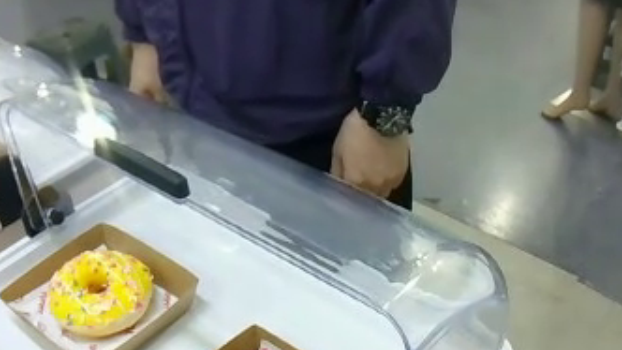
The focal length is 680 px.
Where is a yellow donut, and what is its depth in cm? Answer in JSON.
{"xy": [102, 291], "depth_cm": 60.3}
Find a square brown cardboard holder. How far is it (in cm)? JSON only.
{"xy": [173, 277], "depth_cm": 60.4}
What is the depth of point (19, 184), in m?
0.653
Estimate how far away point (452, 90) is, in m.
2.584
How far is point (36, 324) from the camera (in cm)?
59.1
